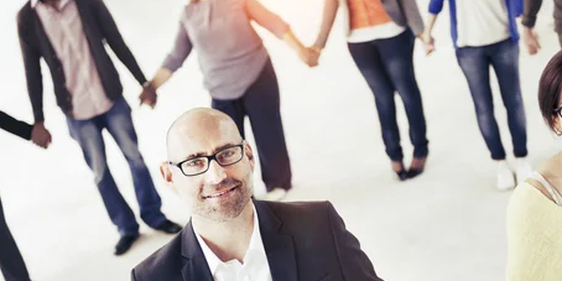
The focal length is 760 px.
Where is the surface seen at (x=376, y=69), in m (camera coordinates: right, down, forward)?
(0.45, -0.33, 3.61)

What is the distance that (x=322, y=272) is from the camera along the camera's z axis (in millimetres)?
2096

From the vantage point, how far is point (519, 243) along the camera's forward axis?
2080 millimetres

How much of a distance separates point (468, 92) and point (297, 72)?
2.75ft

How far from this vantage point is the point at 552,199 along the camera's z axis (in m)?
2.04

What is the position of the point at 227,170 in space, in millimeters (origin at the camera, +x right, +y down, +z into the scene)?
(-142, 78, 2000)

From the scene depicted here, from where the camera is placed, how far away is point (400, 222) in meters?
3.59

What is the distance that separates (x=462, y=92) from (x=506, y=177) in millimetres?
458

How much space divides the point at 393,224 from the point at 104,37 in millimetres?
1567

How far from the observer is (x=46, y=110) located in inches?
128

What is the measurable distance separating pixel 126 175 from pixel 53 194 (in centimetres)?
33

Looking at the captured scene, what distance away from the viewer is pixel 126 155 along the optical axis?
3405 millimetres

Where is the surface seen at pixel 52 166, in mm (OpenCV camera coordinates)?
(-994, 113, 3291)

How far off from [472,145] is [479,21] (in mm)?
606

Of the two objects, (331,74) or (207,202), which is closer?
(207,202)

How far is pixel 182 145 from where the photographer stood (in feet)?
6.61

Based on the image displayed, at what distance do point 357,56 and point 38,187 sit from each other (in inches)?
61.2

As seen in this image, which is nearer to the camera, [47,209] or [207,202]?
[207,202]

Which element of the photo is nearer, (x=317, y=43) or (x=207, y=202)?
(x=207, y=202)

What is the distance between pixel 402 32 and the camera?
141 inches

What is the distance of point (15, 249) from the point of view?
10.7 feet
